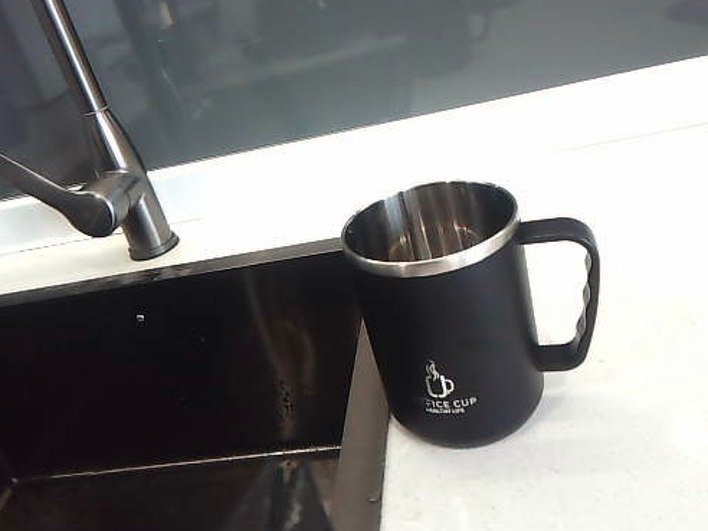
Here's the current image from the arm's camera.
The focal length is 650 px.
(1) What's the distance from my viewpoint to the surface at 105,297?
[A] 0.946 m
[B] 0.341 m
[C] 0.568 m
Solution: C
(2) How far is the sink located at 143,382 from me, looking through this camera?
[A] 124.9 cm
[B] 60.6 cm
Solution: B
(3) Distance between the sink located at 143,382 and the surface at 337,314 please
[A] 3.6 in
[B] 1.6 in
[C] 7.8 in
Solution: C
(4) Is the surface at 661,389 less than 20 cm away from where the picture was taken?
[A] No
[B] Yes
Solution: A
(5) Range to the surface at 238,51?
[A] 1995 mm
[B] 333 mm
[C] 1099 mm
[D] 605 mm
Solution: D
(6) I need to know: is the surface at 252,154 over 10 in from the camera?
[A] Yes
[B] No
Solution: A
